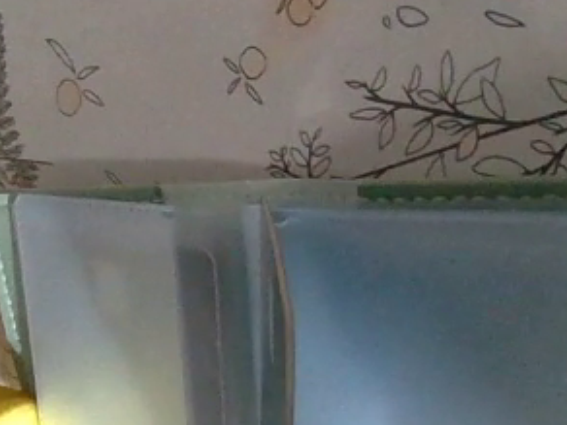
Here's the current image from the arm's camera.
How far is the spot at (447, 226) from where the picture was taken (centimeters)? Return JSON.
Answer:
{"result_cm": 9.8}
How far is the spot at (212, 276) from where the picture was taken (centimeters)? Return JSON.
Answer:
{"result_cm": 13.0}
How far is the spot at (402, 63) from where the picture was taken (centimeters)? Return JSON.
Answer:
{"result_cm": 11.5}
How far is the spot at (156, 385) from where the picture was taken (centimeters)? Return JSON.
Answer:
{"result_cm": 14.2}
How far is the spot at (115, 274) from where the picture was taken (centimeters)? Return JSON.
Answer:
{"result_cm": 14.4}
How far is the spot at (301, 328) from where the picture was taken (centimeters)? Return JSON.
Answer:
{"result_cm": 11.5}
